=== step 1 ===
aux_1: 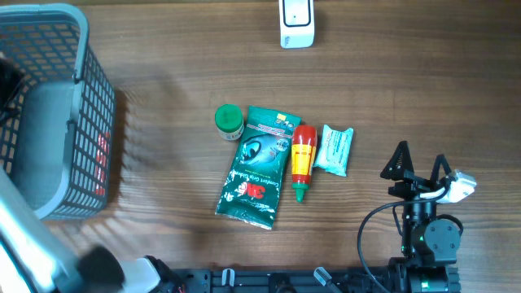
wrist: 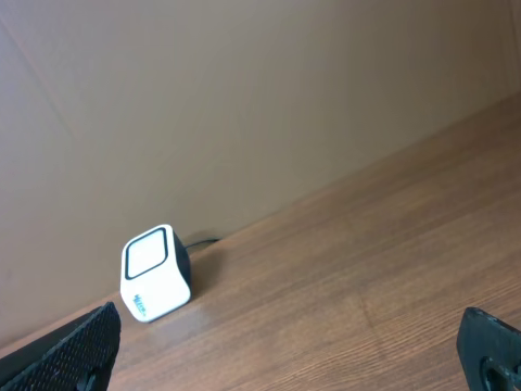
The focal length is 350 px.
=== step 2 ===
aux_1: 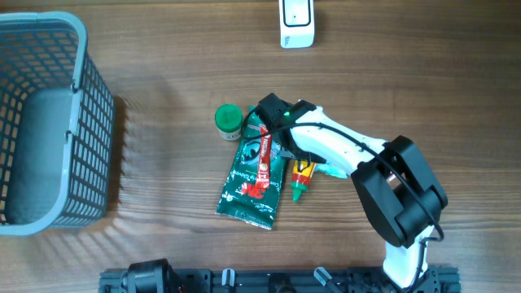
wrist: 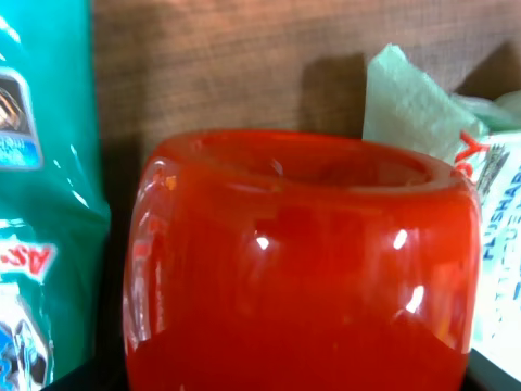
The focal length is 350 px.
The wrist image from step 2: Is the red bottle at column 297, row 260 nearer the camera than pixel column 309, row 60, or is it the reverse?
The red bottle at column 297, row 260
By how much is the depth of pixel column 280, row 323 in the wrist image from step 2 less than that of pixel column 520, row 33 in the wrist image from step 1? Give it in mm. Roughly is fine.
510 mm
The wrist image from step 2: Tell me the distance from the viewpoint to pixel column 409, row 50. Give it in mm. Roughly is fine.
About 98 mm
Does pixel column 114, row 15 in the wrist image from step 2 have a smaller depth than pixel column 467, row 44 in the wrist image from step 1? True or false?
True
